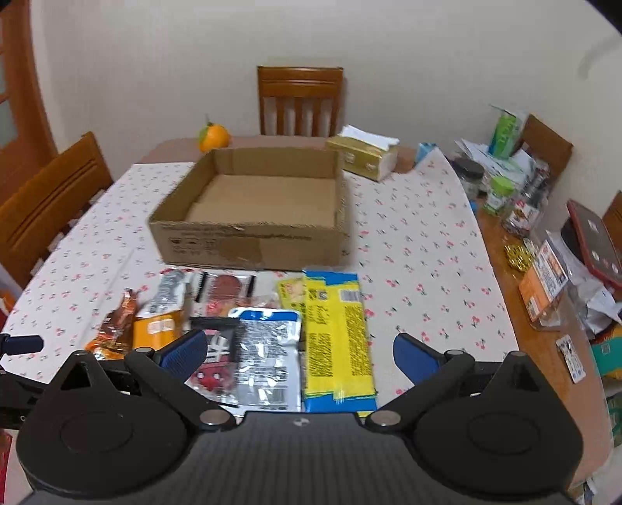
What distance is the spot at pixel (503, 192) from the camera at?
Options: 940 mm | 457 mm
457 mm
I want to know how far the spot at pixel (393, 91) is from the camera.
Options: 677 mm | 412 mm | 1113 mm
1113 mm
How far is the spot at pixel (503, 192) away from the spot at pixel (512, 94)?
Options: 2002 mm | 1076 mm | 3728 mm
1076 mm
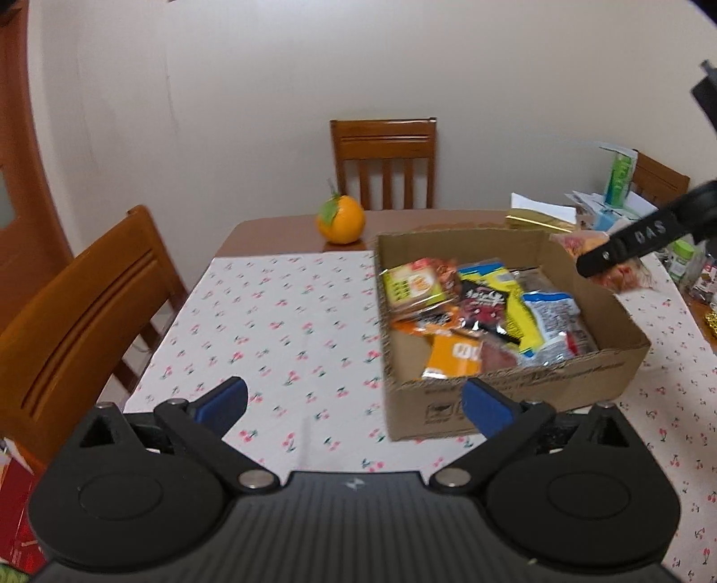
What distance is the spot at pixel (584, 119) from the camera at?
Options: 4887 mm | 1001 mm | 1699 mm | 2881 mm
1001 mm
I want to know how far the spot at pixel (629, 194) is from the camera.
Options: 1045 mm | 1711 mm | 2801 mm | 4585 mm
1045 mm
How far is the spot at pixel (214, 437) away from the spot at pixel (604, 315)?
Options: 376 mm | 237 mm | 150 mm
376 mm
